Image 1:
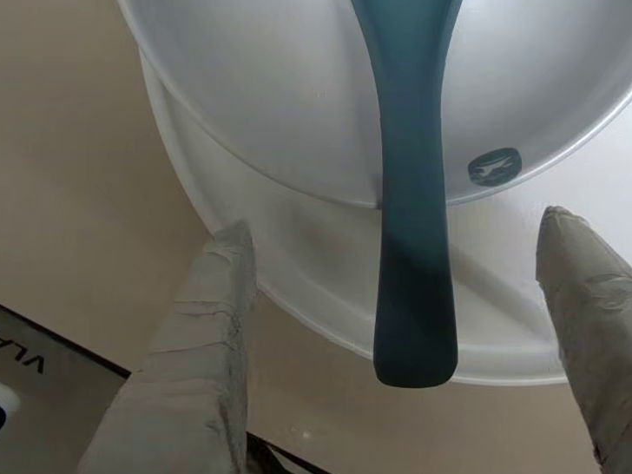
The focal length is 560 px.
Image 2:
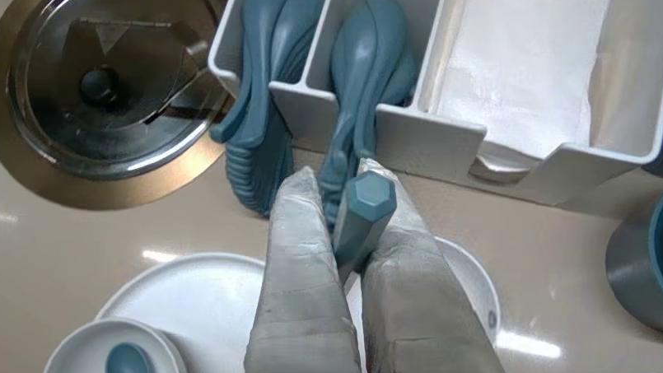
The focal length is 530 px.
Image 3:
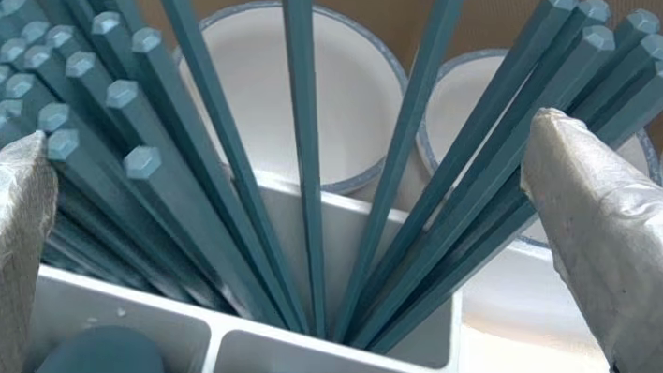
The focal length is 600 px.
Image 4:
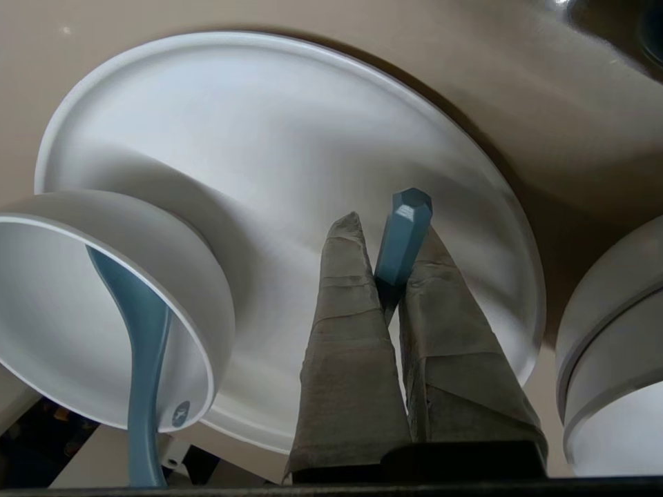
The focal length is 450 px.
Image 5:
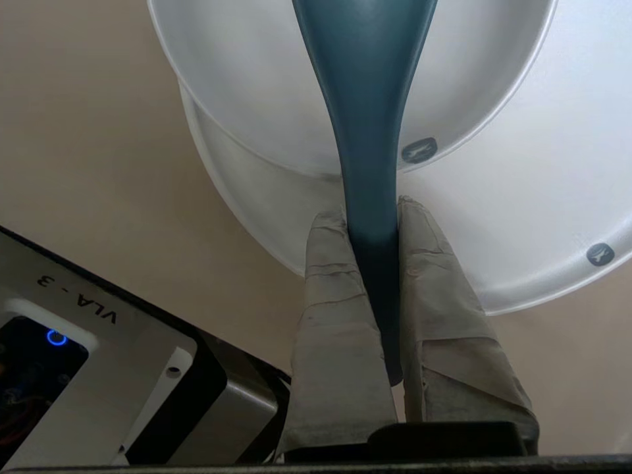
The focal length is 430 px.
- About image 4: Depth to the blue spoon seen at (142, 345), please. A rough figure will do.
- 0.22 m.
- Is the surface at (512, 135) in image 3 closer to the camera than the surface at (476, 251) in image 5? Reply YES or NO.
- YES.
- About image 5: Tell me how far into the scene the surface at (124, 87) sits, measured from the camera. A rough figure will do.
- 0.20 m.
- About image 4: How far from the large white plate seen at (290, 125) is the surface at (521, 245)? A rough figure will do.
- 0.10 m.
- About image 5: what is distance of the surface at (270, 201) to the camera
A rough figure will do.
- 0.22 m.
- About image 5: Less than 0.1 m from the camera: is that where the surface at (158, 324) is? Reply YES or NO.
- NO.
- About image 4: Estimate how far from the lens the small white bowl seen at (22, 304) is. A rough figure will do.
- 0.21 m.
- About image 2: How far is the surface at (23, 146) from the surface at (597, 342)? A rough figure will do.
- 0.55 m.
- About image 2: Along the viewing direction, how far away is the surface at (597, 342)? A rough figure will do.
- 0.43 m.
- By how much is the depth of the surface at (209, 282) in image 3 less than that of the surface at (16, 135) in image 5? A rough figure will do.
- 0.04 m.
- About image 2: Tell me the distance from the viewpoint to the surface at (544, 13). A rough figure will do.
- 0.40 m.
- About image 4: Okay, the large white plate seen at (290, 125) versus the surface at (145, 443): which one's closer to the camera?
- The large white plate seen at (290, 125).
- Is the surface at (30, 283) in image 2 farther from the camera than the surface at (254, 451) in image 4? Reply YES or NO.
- YES.
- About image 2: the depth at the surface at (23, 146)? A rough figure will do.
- 0.51 m.
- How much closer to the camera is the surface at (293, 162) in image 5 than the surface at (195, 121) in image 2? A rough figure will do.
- 0.35 m.
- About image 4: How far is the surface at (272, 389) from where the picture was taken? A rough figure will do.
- 0.28 m.
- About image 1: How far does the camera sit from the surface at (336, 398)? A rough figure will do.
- 0.25 m.
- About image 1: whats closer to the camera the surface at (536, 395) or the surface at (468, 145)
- The surface at (468, 145).
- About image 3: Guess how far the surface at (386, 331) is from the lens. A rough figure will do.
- 0.23 m.
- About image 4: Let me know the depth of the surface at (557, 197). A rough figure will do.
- 0.16 m.
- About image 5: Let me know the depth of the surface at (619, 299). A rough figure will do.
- 0.23 m.
